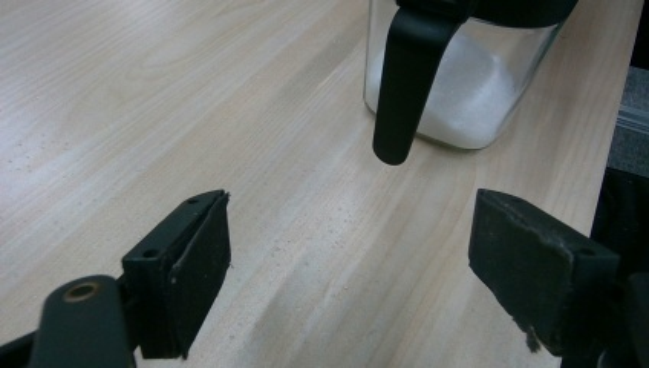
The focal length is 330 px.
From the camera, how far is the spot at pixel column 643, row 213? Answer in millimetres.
The spot at pixel column 643, row 213 appears at a camera distance of 296 mm.
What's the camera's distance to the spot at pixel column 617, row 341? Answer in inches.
The spot at pixel column 617, row 341 is at a depth of 2.3 in.
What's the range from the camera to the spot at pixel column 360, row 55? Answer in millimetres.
The range from the camera to the spot at pixel column 360, row 55 is 216 mm.
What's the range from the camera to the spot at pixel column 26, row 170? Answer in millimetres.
The spot at pixel column 26, row 170 sits 169 mm from the camera.
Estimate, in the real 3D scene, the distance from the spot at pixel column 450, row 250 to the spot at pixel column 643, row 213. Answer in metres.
Measured in 3D, the distance from the spot at pixel column 450, row 250 to the spot at pixel column 643, row 213 is 0.280 m.
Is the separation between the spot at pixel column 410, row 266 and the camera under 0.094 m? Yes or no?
no
